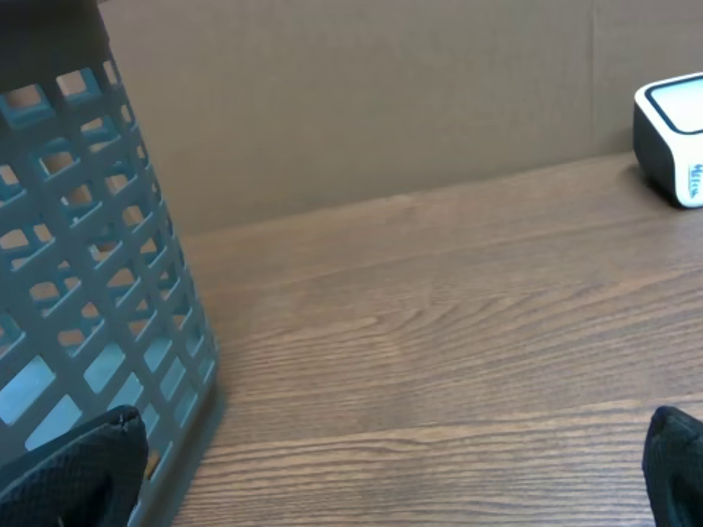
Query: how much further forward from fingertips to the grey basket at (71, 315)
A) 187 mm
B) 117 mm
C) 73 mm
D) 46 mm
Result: B) 117 mm
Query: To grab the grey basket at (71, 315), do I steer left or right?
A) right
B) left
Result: B) left
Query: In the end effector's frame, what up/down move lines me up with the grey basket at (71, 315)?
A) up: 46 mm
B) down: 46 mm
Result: B) down: 46 mm
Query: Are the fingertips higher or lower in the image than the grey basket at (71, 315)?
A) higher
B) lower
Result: B) lower
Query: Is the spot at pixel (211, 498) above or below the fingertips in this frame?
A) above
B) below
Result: B) below
